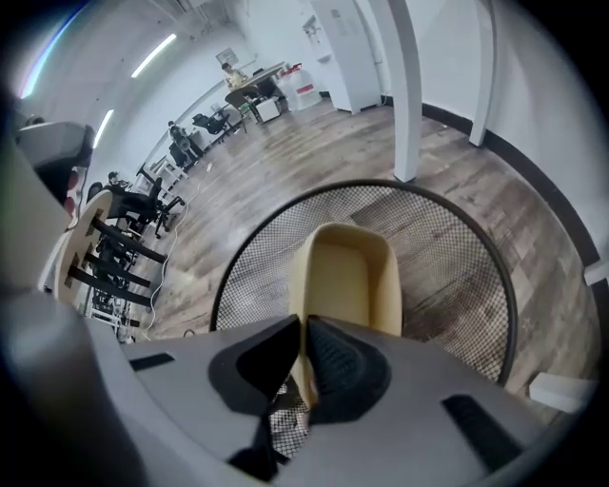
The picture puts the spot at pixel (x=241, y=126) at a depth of 275.4cm.
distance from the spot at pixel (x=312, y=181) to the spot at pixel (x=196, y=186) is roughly 184.0cm
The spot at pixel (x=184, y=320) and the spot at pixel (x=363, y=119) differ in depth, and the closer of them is the spot at pixel (x=184, y=320).
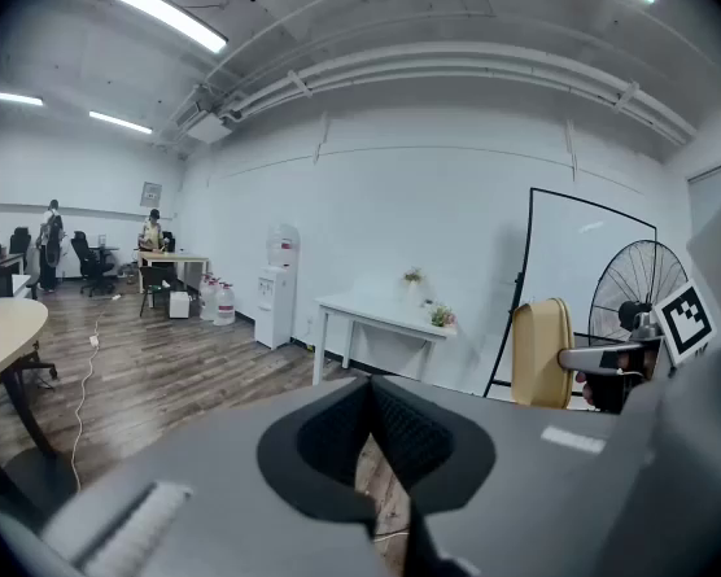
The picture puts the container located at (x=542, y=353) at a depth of 18.9cm.
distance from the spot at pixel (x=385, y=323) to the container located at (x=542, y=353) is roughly 93.9cm
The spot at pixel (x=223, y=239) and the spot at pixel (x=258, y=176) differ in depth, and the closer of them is the spot at pixel (x=258, y=176).
